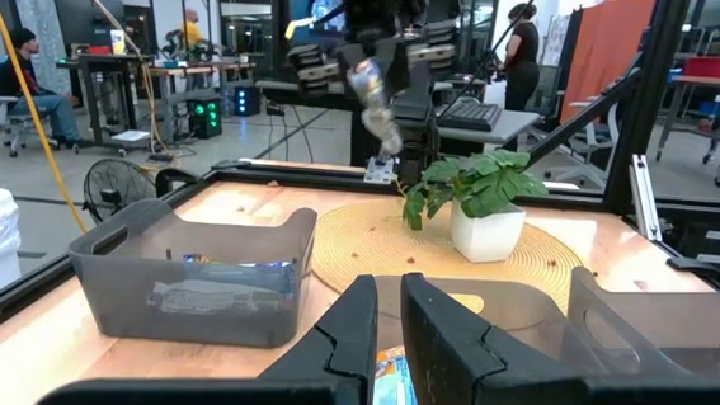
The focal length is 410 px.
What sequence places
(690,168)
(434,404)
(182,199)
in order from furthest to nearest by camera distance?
(690,168) → (182,199) → (434,404)

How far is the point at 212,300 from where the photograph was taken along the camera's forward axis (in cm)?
33.0

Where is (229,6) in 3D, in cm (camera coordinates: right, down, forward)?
(-136.7, -203.6, 428.4)

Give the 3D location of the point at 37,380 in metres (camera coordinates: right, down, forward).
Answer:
(-0.246, 0.136, 0.298)

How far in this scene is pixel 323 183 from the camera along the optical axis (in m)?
0.78

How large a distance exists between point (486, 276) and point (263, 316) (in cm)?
27.8

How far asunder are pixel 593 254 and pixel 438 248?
0.22m

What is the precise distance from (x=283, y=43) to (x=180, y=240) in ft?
3.18

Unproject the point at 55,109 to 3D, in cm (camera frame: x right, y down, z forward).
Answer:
(-278.2, -84.6, 365.6)

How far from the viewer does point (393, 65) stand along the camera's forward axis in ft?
1.42

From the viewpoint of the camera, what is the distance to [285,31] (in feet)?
4.06

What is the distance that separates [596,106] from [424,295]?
0.74m

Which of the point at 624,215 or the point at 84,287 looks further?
the point at 624,215

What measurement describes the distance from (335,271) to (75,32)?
4.52 meters

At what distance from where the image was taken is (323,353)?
6.4 centimetres

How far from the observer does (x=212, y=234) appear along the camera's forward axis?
1.476ft

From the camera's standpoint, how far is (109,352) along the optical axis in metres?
0.33

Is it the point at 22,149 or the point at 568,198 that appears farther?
the point at 22,149

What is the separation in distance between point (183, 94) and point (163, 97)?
0.718 feet

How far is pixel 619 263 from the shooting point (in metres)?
0.55

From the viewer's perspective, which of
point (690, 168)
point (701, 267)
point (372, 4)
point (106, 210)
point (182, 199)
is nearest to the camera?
point (372, 4)

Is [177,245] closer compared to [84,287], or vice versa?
[84,287]

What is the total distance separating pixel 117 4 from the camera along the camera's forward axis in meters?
3.94
